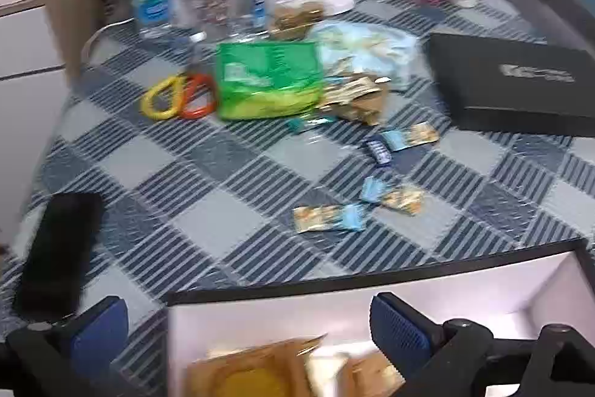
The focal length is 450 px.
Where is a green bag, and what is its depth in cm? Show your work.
Location: (267, 79)
Endpoints: (216, 81), (322, 79)
Size in pixels = √((322 - 216)² + (81 - 79)²) = 106 px
True size ≈ 12.8 cm
Distance from the camera = focal length · true size / size in pixels = 450 · 12.8 / 106 = 54.3 cm
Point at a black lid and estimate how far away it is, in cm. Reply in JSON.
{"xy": [526, 88], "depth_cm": 53.6}
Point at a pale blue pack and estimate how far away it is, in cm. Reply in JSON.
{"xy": [368, 51], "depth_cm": 58.7}
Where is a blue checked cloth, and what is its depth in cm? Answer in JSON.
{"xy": [197, 216], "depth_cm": 47.6}
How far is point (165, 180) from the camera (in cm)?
51.4
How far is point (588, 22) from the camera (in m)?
0.68
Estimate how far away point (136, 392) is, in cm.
34.7
